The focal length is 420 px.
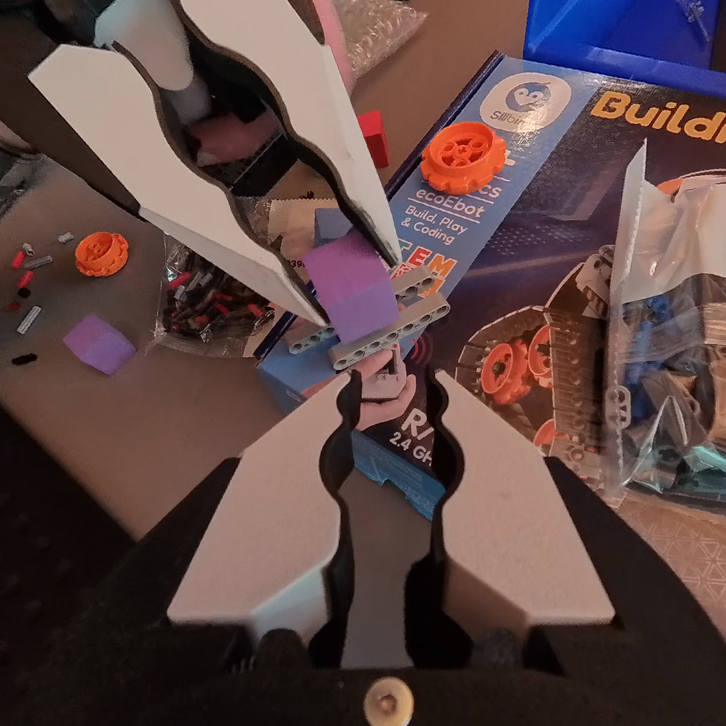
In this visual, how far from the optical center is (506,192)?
8.13 inches

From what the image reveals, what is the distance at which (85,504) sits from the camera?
0.246 m

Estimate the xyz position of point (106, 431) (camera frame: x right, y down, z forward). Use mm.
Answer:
(-163, 48, 279)

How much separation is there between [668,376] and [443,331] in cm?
8.4

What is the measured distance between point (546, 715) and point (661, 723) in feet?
0.050

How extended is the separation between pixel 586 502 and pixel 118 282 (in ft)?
1.173

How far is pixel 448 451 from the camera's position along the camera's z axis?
0.099m

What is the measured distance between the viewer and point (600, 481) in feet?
0.442

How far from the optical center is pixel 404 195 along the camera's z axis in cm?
22.4

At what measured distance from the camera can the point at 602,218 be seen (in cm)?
18.5

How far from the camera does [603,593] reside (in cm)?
5.9

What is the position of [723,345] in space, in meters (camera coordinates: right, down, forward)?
(0.103, -0.004, 0.114)

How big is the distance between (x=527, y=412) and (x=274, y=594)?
4.73 inches

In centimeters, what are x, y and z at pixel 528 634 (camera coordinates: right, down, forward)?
(2.5, 4.1, 5.6)

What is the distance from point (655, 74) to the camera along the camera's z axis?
8.82 inches

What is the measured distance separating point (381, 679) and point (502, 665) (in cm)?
1.7

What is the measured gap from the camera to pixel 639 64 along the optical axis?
230 mm
